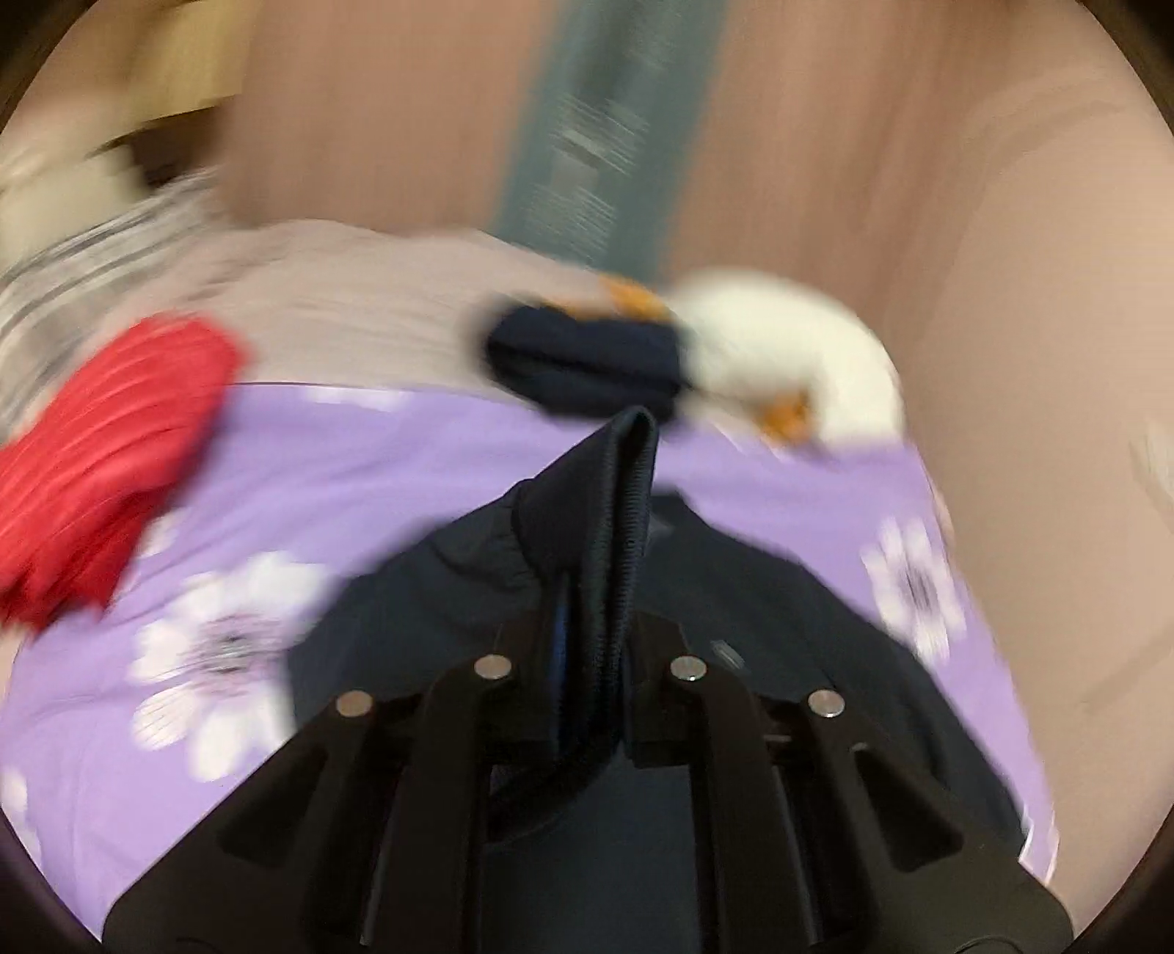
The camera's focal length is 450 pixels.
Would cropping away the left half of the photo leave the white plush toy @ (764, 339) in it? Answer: yes
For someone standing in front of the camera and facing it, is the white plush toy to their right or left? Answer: left
